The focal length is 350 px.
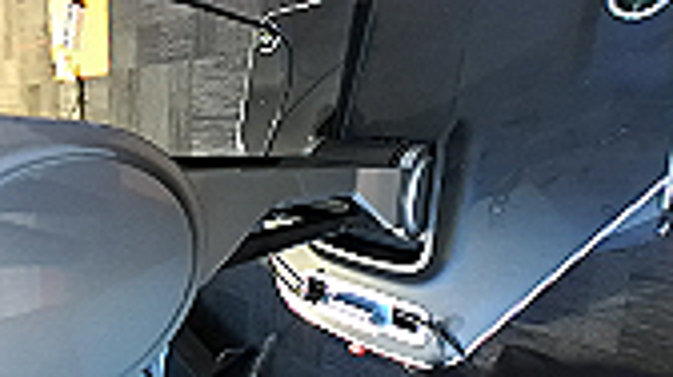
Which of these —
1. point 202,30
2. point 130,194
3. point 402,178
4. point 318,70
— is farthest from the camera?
point 202,30

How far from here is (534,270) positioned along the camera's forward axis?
1.354ft

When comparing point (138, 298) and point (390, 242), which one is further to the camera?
point (390, 242)

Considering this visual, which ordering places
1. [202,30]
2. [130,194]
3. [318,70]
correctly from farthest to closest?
[202,30] → [318,70] → [130,194]

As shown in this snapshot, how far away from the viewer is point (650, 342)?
58.9 centimetres

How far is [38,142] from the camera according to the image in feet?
0.429

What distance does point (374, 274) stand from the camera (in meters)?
0.519

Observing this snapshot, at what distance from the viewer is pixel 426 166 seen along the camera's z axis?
43.5 cm

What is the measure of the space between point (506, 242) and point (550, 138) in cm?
13.5

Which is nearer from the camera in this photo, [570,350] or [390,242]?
[390,242]

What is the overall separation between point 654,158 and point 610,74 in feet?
0.332

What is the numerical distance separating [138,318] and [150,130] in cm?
145.3

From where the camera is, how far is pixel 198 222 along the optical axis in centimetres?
18.4

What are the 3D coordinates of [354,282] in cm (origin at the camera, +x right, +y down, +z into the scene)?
(4.2, 14.1, 54.0)

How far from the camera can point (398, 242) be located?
53.1 cm

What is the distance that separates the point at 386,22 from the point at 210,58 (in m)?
0.790

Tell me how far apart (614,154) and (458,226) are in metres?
0.184

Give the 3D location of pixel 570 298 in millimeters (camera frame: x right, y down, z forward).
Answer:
(459, 202, 654)

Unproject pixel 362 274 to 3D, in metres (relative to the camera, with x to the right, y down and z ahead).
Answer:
(0.054, 0.126, 0.531)

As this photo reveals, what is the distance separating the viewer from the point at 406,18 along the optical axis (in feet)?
1.859

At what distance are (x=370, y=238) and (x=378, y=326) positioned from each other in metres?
0.132

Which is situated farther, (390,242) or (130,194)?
(390,242)

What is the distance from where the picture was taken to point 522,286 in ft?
1.371
